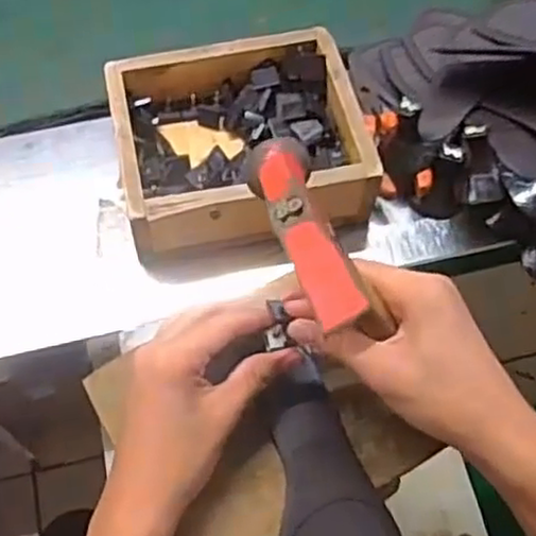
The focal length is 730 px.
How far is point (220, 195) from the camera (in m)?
0.53
